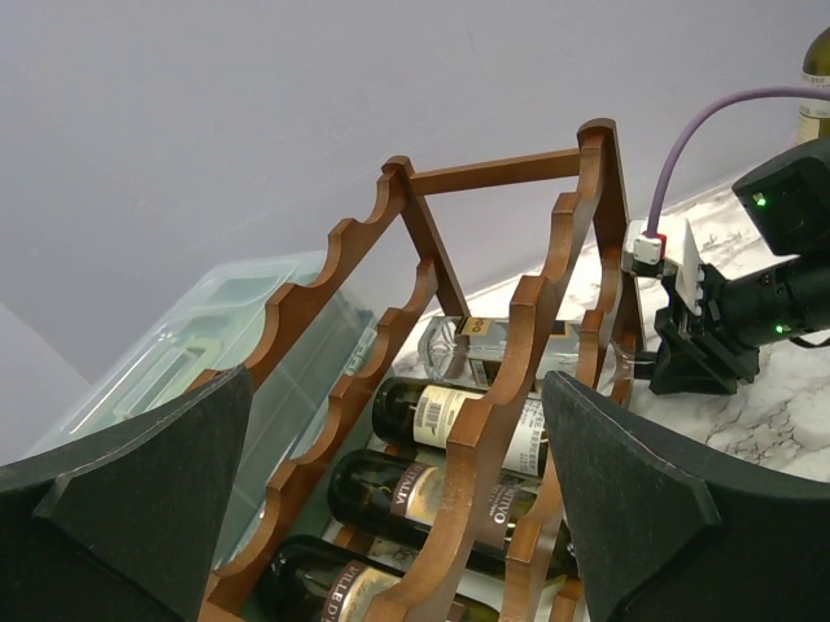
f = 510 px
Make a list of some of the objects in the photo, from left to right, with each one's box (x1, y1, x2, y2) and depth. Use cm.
- clear plastic storage box: [27, 251, 376, 562], 51.5 cm
- wooden wine rack: [200, 119, 643, 622], 22.6 cm
- dark green wine bottle: [255, 535, 499, 622], 39.6 cm
- dark green wine bottle: [328, 450, 578, 579], 42.7 cm
- dark green wine bottle: [372, 377, 549, 478], 50.8 cm

